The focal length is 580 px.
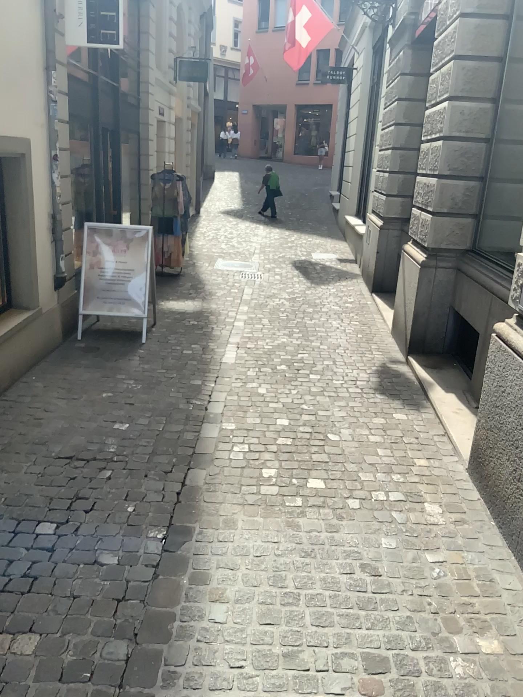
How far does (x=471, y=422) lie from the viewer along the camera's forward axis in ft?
13.2

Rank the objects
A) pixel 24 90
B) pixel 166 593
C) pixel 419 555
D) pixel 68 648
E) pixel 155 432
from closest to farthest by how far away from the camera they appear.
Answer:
1. pixel 68 648
2. pixel 166 593
3. pixel 419 555
4. pixel 155 432
5. pixel 24 90

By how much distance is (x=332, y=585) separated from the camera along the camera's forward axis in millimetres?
2412

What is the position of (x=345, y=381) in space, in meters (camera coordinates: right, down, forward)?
(0.72, 0.34, 4.91)

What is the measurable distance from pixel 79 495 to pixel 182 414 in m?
1.17

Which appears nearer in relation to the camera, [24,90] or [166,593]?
[166,593]

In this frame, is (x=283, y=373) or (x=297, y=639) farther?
(x=283, y=373)

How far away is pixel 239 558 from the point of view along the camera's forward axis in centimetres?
257

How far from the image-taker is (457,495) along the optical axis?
3160 mm

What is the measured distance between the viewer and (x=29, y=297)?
4684 mm

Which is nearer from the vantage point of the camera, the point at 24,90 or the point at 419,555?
the point at 419,555

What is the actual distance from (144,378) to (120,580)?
2.38m

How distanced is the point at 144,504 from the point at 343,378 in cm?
245

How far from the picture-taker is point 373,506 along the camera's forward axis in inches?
119

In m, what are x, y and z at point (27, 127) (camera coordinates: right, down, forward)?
(-1.83, -1.67, 4.55)

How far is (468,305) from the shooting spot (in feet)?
15.7

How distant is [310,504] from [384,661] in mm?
1039

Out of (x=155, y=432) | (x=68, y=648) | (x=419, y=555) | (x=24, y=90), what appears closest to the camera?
(x=68, y=648)

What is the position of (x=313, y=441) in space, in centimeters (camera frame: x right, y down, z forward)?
(34, 65, 376)

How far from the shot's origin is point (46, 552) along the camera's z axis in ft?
8.31

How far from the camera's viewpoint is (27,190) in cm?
453

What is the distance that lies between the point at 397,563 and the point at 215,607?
843 millimetres

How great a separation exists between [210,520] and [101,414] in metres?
1.46
